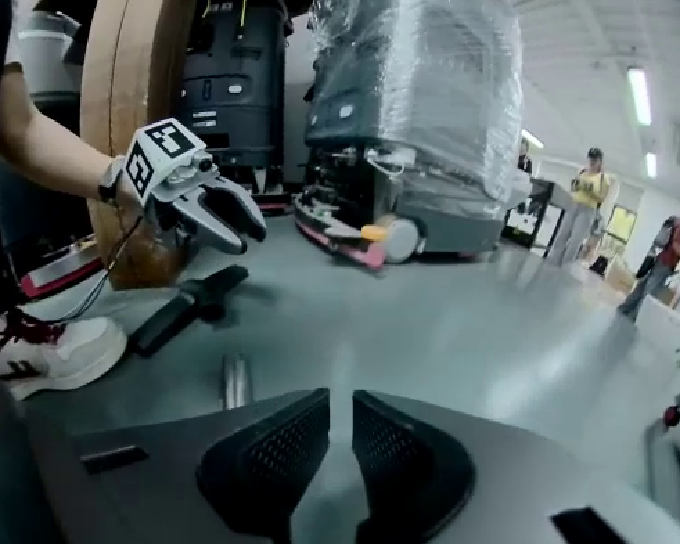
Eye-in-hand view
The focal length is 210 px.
**Question:** which of the wrapped machine located at (414, 98) and the wand located at (234, 382) does the camera see from farther away
Tell me briefly.
**Answer:** The wrapped machine is more distant.

**Question:** Looking at this photo, is pixel (380, 320) or the nozzle located at (180, 307) farther from where the picture was taken? Tell me briefly.
**Answer:** The farther one is pixel (380, 320).

**Question:** Camera-to-pixel (341, 104) range? Round it. Tell me briefly.
**Answer:** That's 53 cm.

**Question:** Tell me the distance between the nozzle located at (180, 307) and the wand located at (234, 382). Round it. Tell me briefly.
**Answer:** About 16 cm.

**Question:** In this image, which is closer: pixel (405, 425) or pixel (475, 301)? Tell me briefly.
**Answer:** I'd say pixel (405, 425).

**Question:** pixel (409, 449) or pixel (506, 262) nearer to camera
Tell me briefly.
**Answer:** Pixel (409, 449) is closest.

